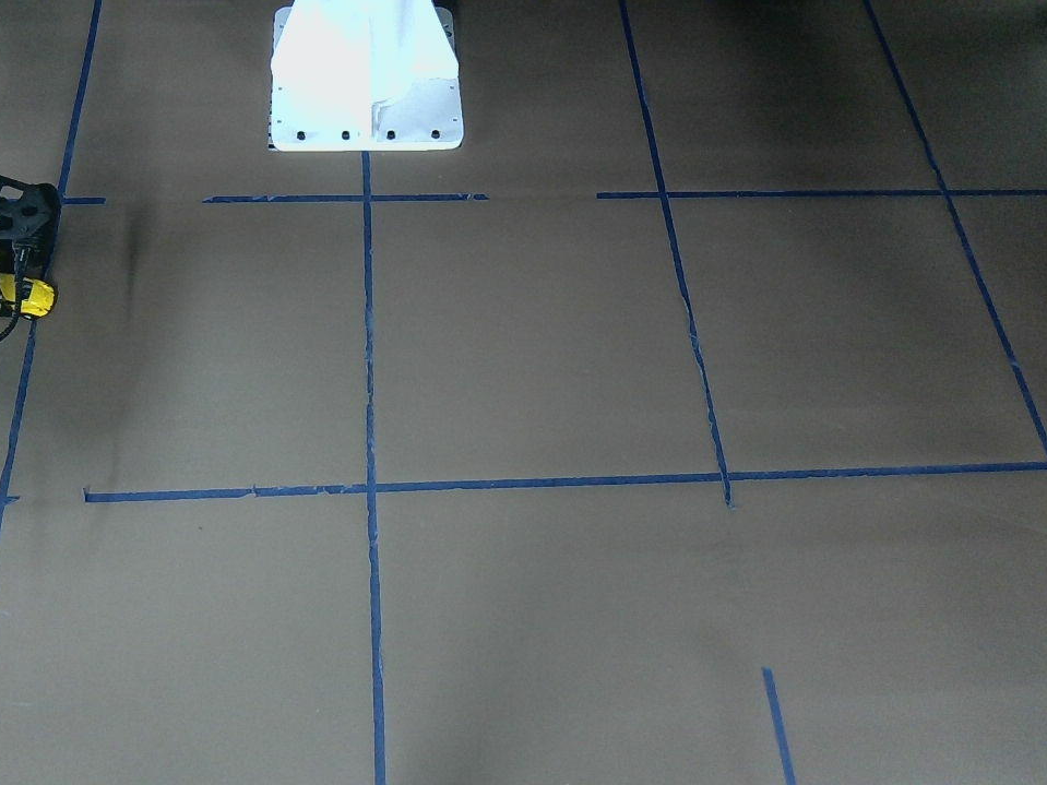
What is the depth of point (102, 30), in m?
1.092
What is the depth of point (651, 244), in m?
0.984
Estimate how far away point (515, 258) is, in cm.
96.5
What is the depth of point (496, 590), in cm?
79.6
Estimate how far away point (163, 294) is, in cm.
92.1
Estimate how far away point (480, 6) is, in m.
1.144
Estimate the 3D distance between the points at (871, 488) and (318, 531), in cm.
62.6
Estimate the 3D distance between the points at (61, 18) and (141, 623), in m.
0.886
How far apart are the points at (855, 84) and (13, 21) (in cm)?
124.3
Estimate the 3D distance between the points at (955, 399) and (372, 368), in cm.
70.8
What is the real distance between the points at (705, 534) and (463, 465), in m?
0.278
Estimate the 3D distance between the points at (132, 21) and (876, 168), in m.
1.093
